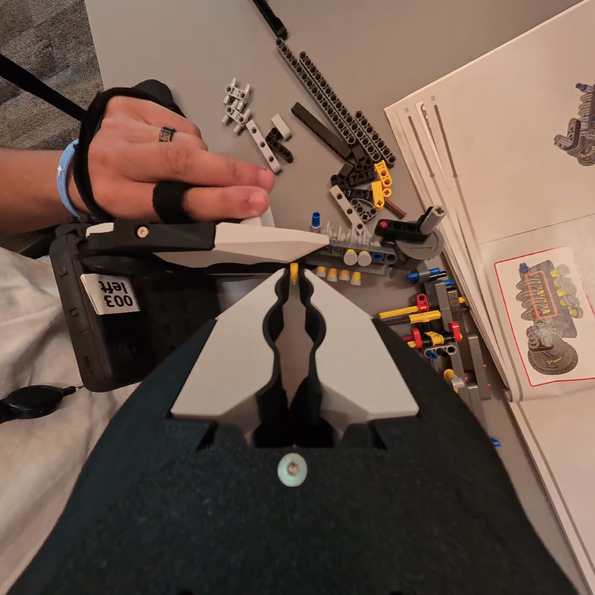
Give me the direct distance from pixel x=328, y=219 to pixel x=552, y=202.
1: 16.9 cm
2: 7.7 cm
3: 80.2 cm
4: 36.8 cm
1
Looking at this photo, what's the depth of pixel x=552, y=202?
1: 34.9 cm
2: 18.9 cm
2
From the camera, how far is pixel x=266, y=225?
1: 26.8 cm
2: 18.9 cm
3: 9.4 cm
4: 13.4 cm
2
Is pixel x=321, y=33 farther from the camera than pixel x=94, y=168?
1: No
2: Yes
2
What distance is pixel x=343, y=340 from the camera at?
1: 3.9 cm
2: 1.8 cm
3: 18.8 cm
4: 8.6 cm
4
